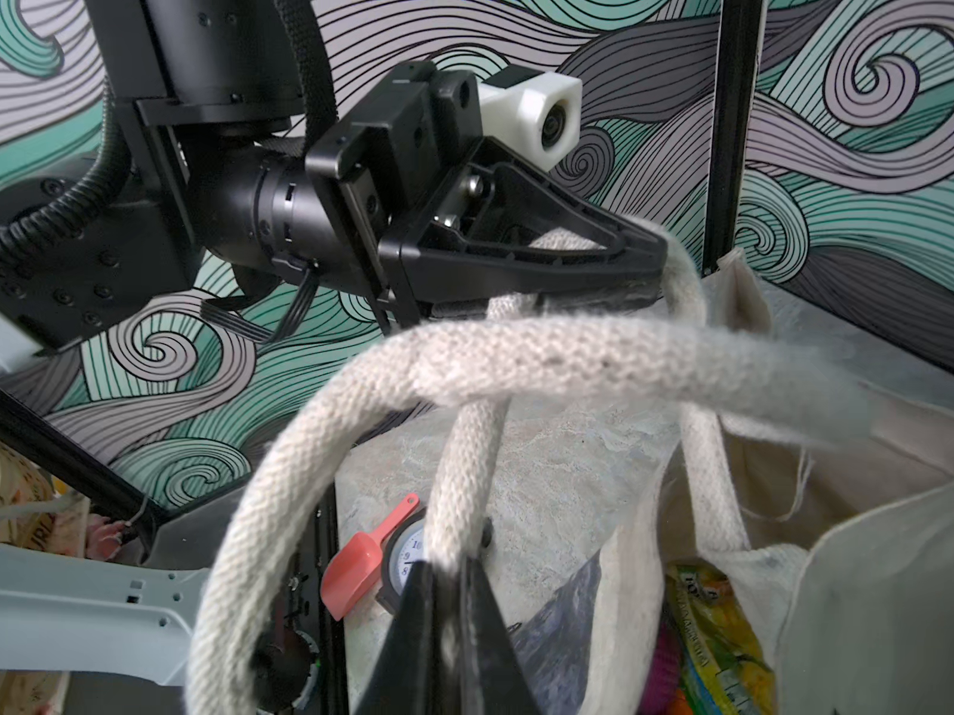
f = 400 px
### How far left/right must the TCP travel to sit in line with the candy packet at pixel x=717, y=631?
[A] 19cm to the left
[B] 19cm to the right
B

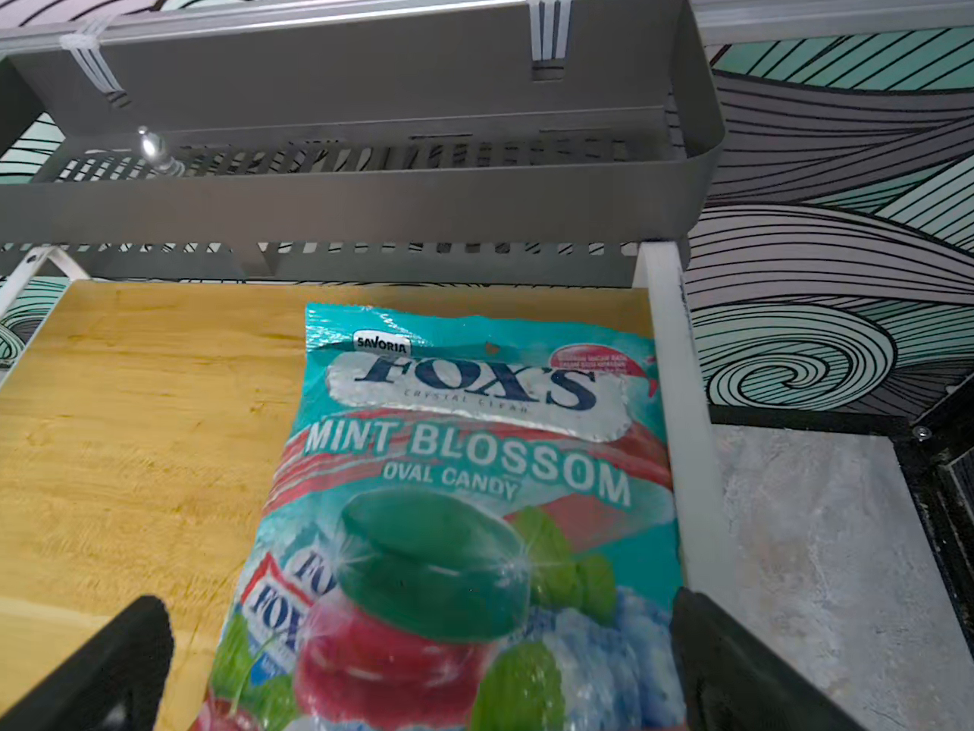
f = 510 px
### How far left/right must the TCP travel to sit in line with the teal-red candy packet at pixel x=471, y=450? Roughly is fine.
2cm to the right

